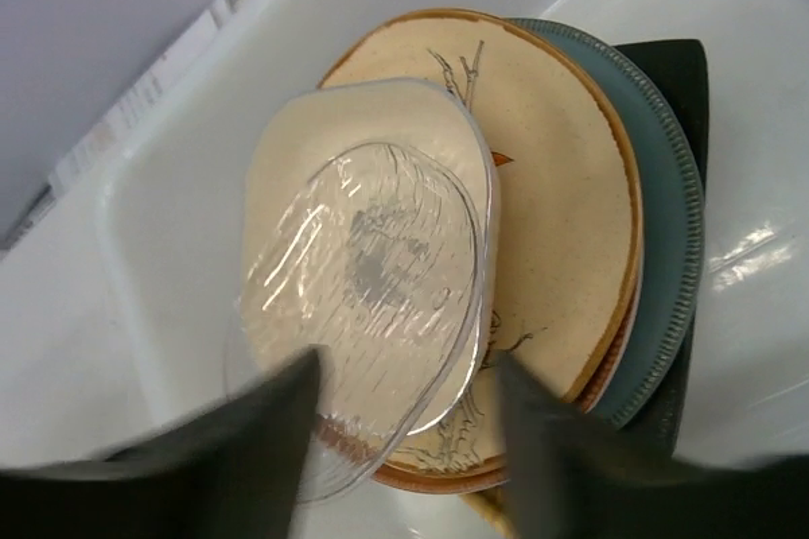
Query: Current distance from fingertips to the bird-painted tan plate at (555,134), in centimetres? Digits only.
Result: 10.5
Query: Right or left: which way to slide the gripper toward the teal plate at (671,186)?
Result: right
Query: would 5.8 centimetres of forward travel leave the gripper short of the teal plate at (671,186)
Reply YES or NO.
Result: YES.
